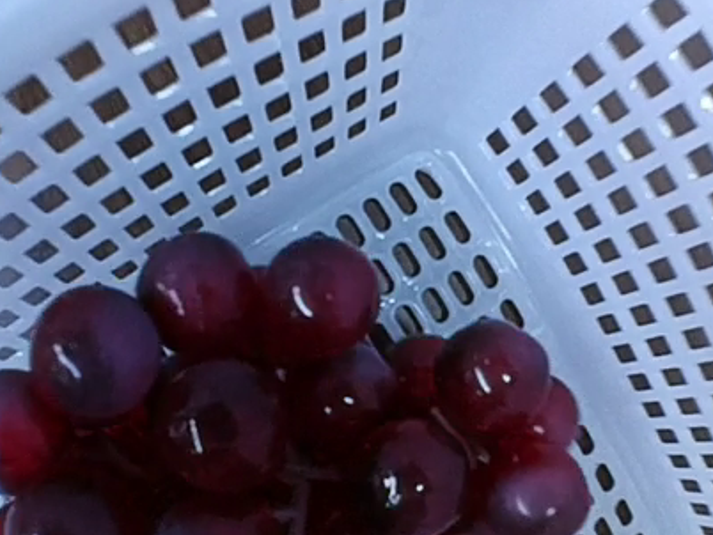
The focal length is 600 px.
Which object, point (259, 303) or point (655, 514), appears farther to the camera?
point (655, 514)

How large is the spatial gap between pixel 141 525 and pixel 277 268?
4.8cm

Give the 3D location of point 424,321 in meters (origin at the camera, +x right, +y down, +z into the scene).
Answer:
(0.020, 0.016, 0.175)

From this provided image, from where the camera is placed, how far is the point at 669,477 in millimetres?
168

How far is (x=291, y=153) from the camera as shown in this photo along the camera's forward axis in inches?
5.87

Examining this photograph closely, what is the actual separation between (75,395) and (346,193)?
0.11m

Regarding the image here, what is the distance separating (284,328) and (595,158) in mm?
91

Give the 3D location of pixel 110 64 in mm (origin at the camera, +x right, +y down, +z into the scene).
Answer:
(-41, -35, 91)

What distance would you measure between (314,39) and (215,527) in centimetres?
9.3

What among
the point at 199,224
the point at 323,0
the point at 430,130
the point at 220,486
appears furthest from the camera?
the point at 430,130

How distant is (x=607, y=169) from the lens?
5.48 inches

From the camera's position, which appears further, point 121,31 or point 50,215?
point 50,215

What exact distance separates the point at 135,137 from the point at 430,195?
0.313ft

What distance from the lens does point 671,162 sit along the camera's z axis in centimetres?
12.3

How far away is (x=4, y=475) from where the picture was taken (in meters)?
0.08

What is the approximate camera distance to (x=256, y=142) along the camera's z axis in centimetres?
13.7

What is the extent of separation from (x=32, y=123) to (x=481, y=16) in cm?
9.8

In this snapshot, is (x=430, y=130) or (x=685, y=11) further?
(x=430, y=130)

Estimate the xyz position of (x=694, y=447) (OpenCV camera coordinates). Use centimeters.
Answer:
(10.2, 5.2, 15.5)

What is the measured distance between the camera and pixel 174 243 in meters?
0.10

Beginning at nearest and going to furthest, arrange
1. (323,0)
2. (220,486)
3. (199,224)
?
(220,486) → (323,0) → (199,224)

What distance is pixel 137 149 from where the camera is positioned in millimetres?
115

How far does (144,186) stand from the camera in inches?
4.96
